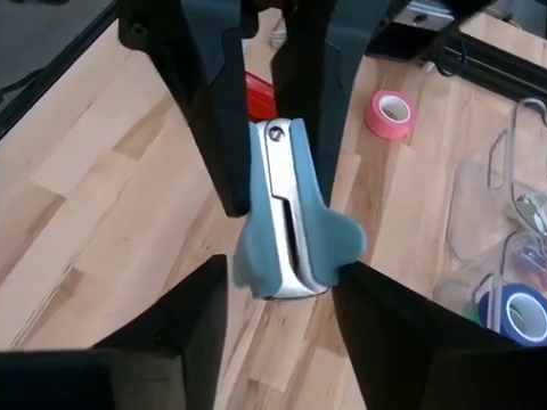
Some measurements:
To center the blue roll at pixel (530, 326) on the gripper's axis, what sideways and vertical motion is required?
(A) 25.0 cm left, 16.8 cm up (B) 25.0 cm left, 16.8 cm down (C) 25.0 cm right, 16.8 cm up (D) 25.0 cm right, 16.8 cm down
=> D
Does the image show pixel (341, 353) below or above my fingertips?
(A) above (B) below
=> B
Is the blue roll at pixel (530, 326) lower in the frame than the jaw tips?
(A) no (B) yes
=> B
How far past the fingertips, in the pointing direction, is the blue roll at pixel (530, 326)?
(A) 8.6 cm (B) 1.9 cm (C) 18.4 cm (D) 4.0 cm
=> C
